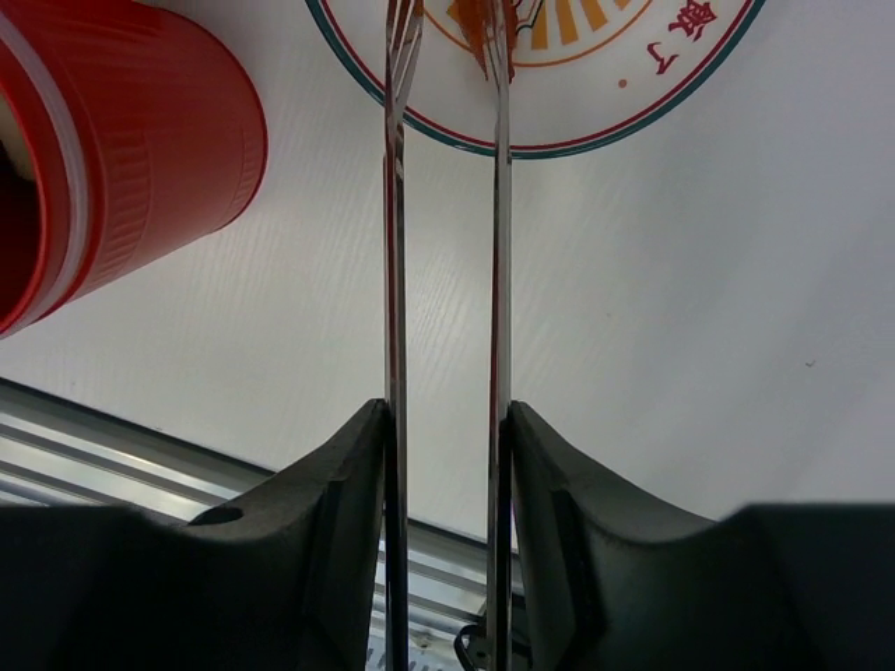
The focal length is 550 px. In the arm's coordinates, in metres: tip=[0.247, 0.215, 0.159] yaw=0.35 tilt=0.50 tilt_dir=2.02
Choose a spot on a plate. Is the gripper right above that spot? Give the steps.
Plate: pixel (604, 66)
Going straight down, the gripper lands at: (465, 274)
Error right in the picture ≈ 0.061 m
Error up in the picture ≈ 0.098 m
Picture right, in the arm's axes = (cos(yaw), sin(yaw)) = (cos(0.35), sin(0.35)) = (0.939, 0.343)
Picture up, in the arm's axes = (-sin(yaw), cos(yaw)) = (-0.343, 0.939)
Move = error right * picture right + error up * picture up = 0.061 * (0.939, 0.343) + 0.098 * (-0.343, 0.939) = (0.024, 0.113) m
Goal = tip + move = (0.247, 0.215) + (0.024, 0.113) = (0.271, 0.328) m
Distance to move = sqrt(0.024^2 + 0.113^2) = 0.116 m
Lined up (within 0.02 m)? 0.116 >= 0.02, so no
